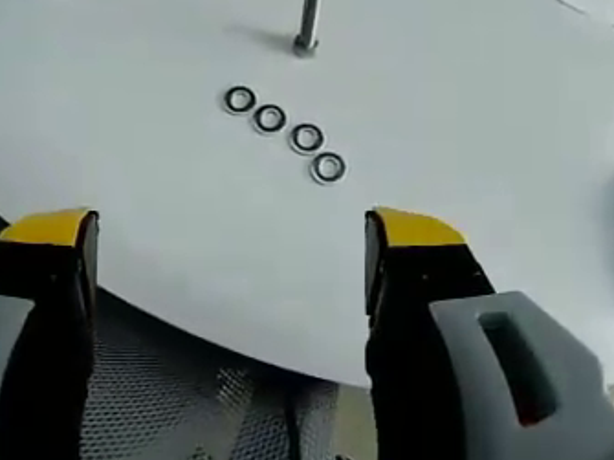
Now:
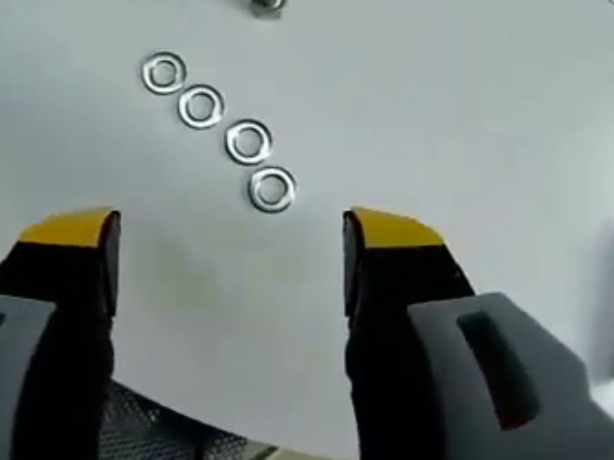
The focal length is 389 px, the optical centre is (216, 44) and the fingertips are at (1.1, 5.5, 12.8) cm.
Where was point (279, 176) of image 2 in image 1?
[332, 159]
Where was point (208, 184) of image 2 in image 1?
[280, 170]
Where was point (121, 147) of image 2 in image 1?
[213, 155]
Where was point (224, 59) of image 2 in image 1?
[283, 86]
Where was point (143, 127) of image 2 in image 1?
[227, 138]
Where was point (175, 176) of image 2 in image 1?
[256, 169]
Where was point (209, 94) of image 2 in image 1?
[274, 111]
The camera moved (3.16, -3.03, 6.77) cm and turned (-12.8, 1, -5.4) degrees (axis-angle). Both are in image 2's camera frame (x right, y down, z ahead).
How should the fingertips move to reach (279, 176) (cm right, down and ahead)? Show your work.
In image 1: (332, 159)
Lens distortion: small
With the camera's turn undone = (332, 159) rotated by (12.8, -1, 5.4) degrees = (313, 78)
Shift in y = 78 - 176 = -98 px
Pixels from centre = 78 - 44 = 34 px
Depth = (focal length * move down - pixels from centre * move ahead) / shift = (389 * (-3.03) - 34 * 6.77) / (-98) = (-1178.67 - 230.18) / (-98) = -1408.85 / (-98) = 14.4 cm
Right of the camera: about 2.5 cm
Down from the camera: about 5.2 cm
From the fingertips = (right, down, depth) - fingertips = (2.5, 5.2, 14.4) - (1.1, 5.5, 12.8) = (1.4, -0.3, 1.6) cm
Between the fingers? no
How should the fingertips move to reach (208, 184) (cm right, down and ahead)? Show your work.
In image 1: (280, 170)
Lens distortion: small
With the camera's turn undone = (280, 170) rotated by (12.8, -1, 5.4) degrees = (263, 84)
Shift in y = 84 - 184 = -100 px
Pixels from centre = 84 - 44 = 40 px
Depth = (focal length * move down - pixels from centre * move ahead) / shift = (389 * (-3.03) - 40 * 6.77) / (-100) = (-1178.67 - 270.8) / (-100) = -1449.47 / (-100) = 14.5 cm
Right of the camera: about -0.3 cm
Down from the camera: about 5.5 cm
From the fingertips = (right, down, depth) - fingertips = (-0.3, 5.5, 14.5) - (1.1, 5.5, 12.8) = (-1.4, 0.0, 1.7) cm
Between the fingers? no
